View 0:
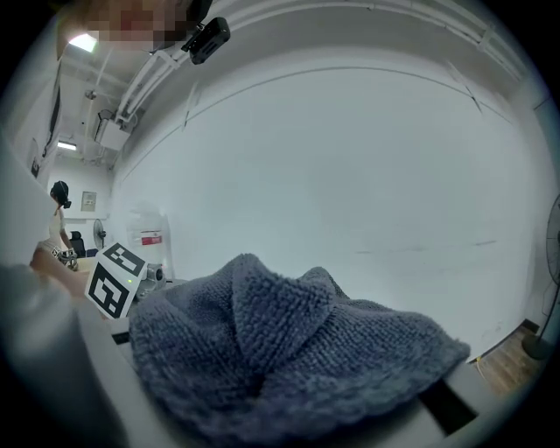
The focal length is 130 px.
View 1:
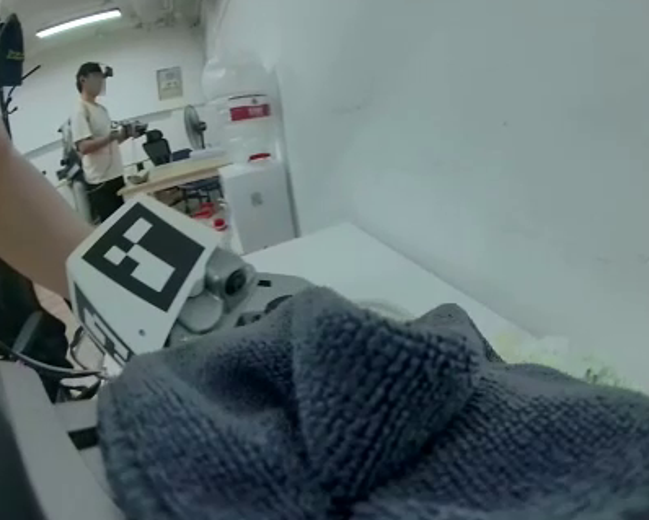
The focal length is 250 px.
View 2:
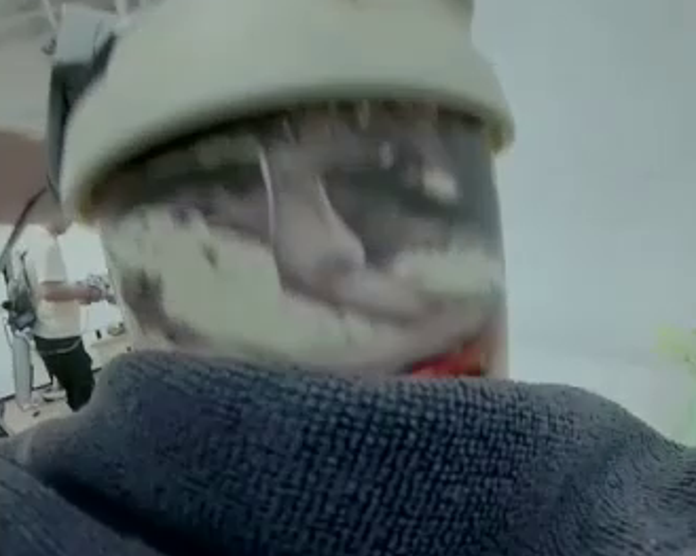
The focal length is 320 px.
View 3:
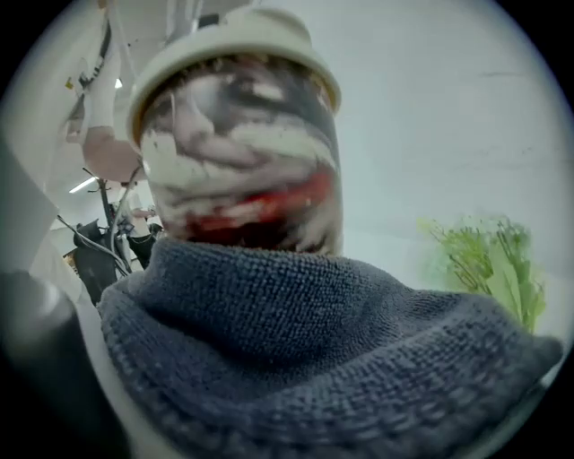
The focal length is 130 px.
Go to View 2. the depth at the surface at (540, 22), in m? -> 0.264 m.
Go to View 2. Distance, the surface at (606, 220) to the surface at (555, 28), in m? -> 0.214 m.
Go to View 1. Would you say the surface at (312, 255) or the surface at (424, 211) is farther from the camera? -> The surface at (312, 255).
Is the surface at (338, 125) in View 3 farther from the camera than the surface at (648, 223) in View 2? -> Yes.
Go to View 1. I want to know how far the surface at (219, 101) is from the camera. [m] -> 0.928 m.
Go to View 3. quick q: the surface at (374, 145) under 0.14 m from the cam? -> No.
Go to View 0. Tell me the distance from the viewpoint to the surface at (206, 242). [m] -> 0.740 m.
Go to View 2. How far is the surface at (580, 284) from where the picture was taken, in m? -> 0.298 m.
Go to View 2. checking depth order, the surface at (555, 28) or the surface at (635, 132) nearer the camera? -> The surface at (635, 132).
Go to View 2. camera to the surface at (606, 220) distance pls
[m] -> 0.262 m.
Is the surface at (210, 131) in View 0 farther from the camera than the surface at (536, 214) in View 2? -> Yes.
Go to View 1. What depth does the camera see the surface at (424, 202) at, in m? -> 0.461 m.
